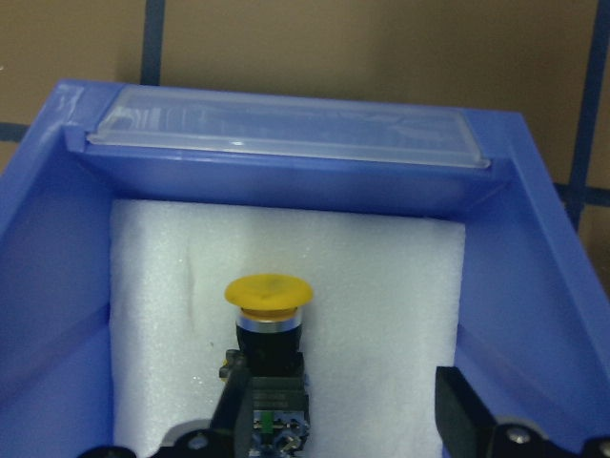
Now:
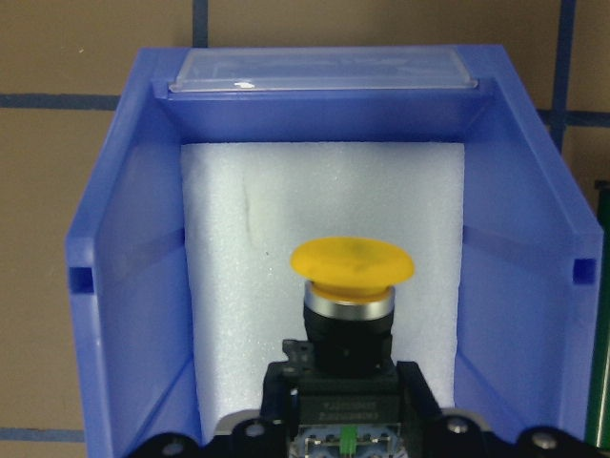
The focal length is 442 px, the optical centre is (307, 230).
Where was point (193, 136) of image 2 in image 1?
[128, 191]
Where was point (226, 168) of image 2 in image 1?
[166, 234]
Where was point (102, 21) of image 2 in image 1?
[29, 35]
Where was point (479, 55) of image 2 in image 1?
[494, 124]
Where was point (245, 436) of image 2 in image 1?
on the gripper
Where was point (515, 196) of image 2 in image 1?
[532, 322]
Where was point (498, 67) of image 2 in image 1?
[517, 143]
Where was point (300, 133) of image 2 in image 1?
[263, 198]
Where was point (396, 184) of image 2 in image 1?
[378, 268]
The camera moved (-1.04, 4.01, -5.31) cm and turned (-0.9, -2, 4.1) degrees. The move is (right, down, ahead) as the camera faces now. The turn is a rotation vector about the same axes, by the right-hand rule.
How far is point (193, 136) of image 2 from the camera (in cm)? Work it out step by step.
Match in image 1: (128, 191)
Lens distortion: small
With the camera's turn undone = (128, 191) rotated by (0.9, 2, -4.1) degrees = (143, 197)
Shift in y = 197 - 136 = 61 px
Pixels from centre = 197 - 230 = -33 px
Depth = (focal length * move down - pixels from centre * move ahead) / shift = (442 * 4.01 - (-33) * (-5.31)) / 61 = (1772.42 - 175.23) / 61 = 1597.19 / 61 = 26.2 cm
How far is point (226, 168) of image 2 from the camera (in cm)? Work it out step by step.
Match in image 1: (166, 234)
Lens distortion: small
With the camera's turn undone = (166, 234) rotated by (0.9, 2, -4.1) degrees = (183, 236)
Shift in y = 236 - 168 = 68 px
Pixels from centre = 236 - 230 = 6 px
Depth = (focal length * move down - pixels from centre * move ahead) / shift = (442 * 4.01 - 6 * (-5.31)) / 68 = (1772.42 - (-31.86)) / 68 = 1804.28 / 68 = 26.5 cm
